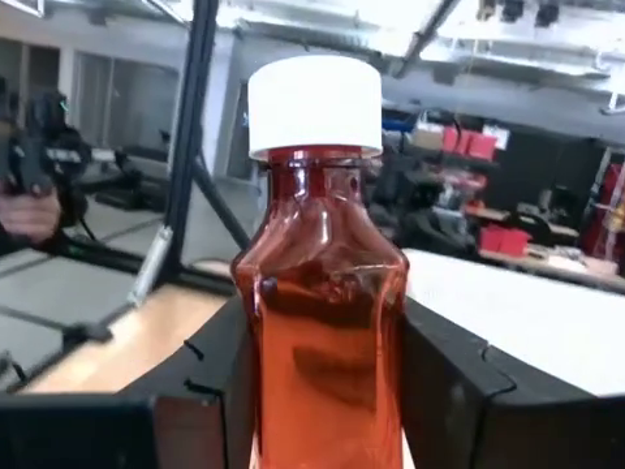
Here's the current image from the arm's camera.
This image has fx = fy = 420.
What's the distance to the spot at pixel (495, 450) from the camera position? Give it in centimeters. 5.8 cm
How much distance separates the camera from the spot at pixel (529, 305)? Give it in centimeters. 41.8 cm
How far from the camera would you say the spot at pixel (570, 370) is? Give it in centimeters. 42.3 cm
Depth to the spot at pixel (445, 162), please. Give it in centimeters. 223.5 cm
